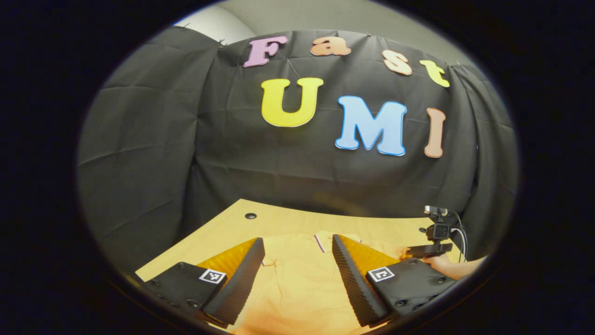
**Question:** closer to camera: the surface at column 366, row 86 or the surface at column 273, row 91? Tell me briefly.
**Answer:** That's the surface at column 366, row 86.

**Question:** How far is the surface at column 195, row 212 from where the picture was taken (mm)? No need to be exact. Tell me briefly.
**Answer:** Its depth is about 903 millimeters.

**Question:** Determine whether the surface at column 275, row 130 is located at a distance greater than 2000 millimeters from the camera. (Y/N)
**Answer:** N

